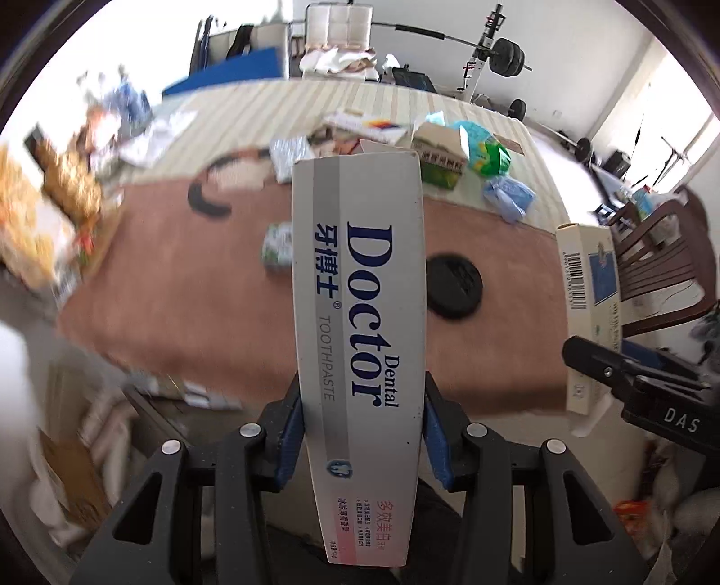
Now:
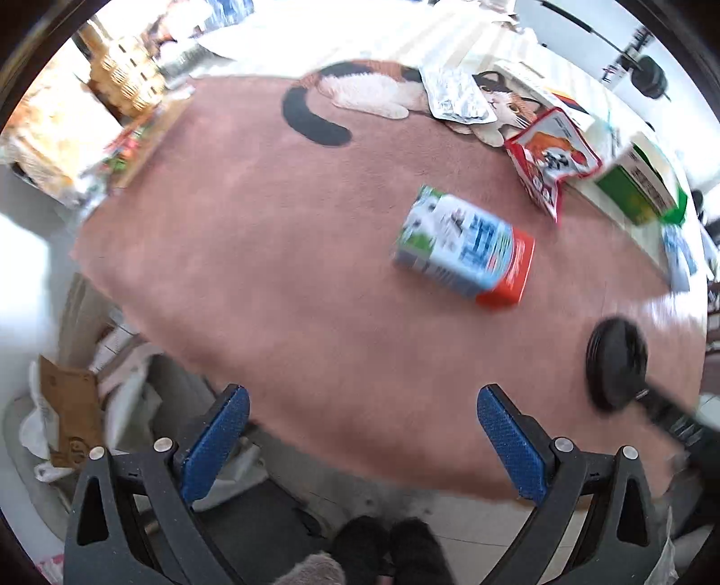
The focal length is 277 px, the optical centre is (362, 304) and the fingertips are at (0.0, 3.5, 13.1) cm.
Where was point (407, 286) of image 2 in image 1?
[275, 283]
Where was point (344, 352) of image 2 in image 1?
[251, 329]
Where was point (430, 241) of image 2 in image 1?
[275, 253]
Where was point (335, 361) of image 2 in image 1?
[247, 335]
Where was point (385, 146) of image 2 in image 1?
[253, 210]
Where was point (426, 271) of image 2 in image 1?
[282, 271]
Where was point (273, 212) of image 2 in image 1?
[197, 266]
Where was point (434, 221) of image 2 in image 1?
[277, 240]
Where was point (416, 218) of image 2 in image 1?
[267, 243]
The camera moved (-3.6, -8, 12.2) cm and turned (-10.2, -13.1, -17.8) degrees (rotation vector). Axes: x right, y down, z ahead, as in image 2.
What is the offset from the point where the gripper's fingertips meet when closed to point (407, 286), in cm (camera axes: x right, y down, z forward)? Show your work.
Match in image 1: (275, 283)
Lens distortion: small
Corrected for the turn = (275, 283) rotated by (10.2, 13.1, 17.8) degrees = (356, 219)
Disparity in y = 219 - 286 = -67 px
Pixels from centre = 219 - 304 = -85 px
Depth = (focal length * move down - pixels from centre * move ahead) / disparity = (277 * (-8) - (-85) * 12.2) / (-67) = (-2216 - (-1037)) / (-67) = -1179 / (-67) = 17.6 cm
Right of the camera = (x - centre x) * depth / focal length = (407 - 362) * 17.6 / 277 = 2.9 cm
Down from the camera = (y - centre y) * depth / focal length = (286 - 304) * 17.6 / 277 = -1.1 cm
From the fingertips = (right, down, depth) - fingertips = (2.9, -1.1, 17.6) - (0.0, 3.5, 13.1) = (2.9, -4.6, 4.5) cm
Between the fingers? no
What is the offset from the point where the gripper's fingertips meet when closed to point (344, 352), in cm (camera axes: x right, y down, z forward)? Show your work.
Match in image 1: (251, 329)
Lens distortion: small
Corrected for the turn = (251, 329) rotated by (10.2, 13.1, 17.8) degrees = (323, 256)
Disparity in y = 256 - 352 = -96 px
Pixels from centre = 256 - 304 = -48 px
Depth = (focal length * move down - pixels from centre * move ahead) / disparity = (277 * (-8) - (-48) * 12.2) / (-96) = (-2216 - (-585.6)) / (-96) = -1630.4 / (-96) = 17.0 cm
Right of the camera = (x - centre x) * depth / focal length = (344 - 362) * 17.0 / 277 = -1.1 cm
Down from the camera = (y - centre y) * depth / focal length = (352 - 304) * 17.0 / 277 = 2.9 cm
From the fingertips = (right, down, depth) - fingertips = (-1.1, 2.9, 17.0) - (0.0, 3.5, 13.1) = (-1.1, -0.6, 3.9) cm
Between the fingers? no
